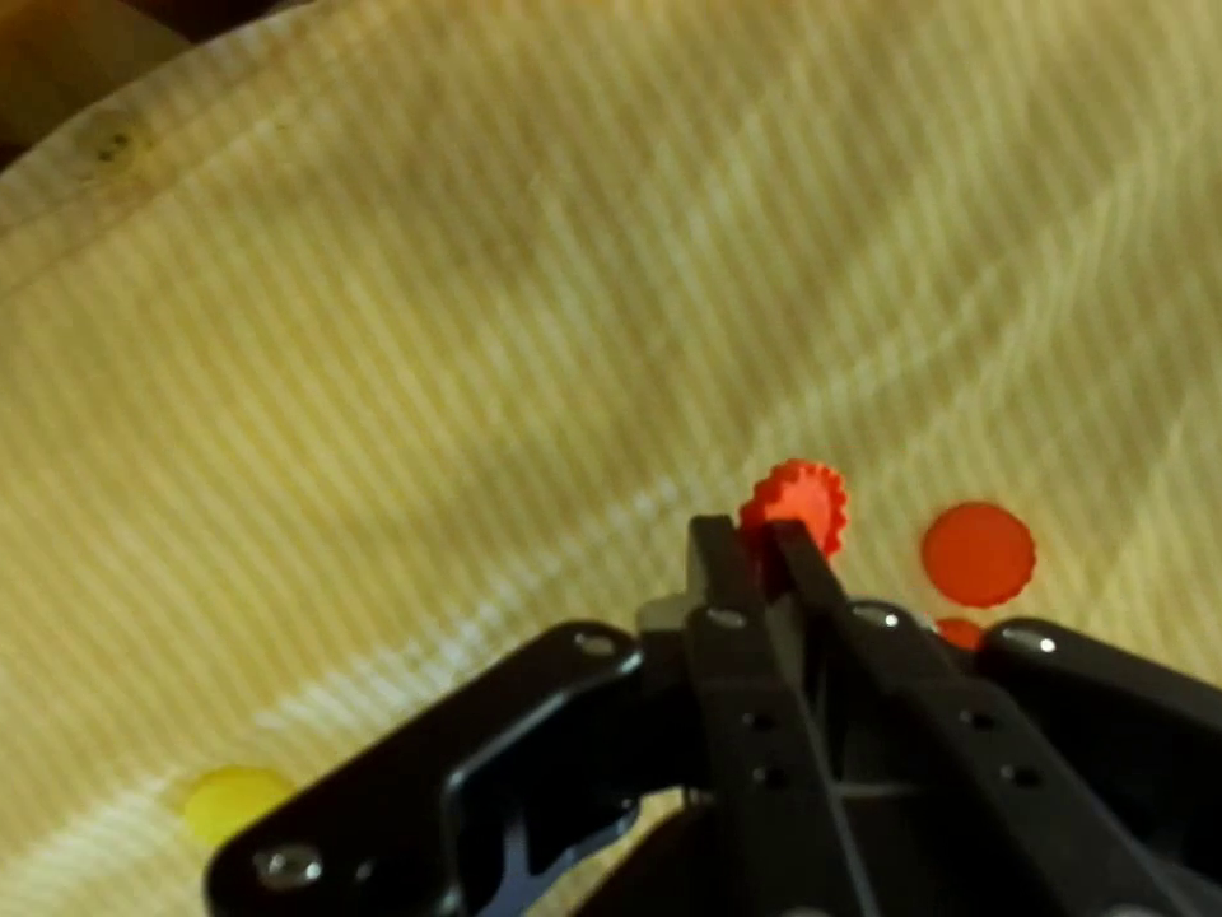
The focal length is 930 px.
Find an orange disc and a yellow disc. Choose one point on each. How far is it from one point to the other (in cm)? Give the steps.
Orange disc: pixel (974, 543), depth ≈ 27.8 cm
Yellow disc: pixel (239, 794), depth ≈ 28.2 cm
Difference in the image plane ≈ 23.3 cm
Depth difference = 28.2 - 27.8 = 0.4 cm
Distance = √(difference in the image plane² + depth difference²) = √(23.3² + 0.4²) = 23.3 cm
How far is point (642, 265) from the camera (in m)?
0.248
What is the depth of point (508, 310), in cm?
24.9
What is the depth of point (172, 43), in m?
0.243
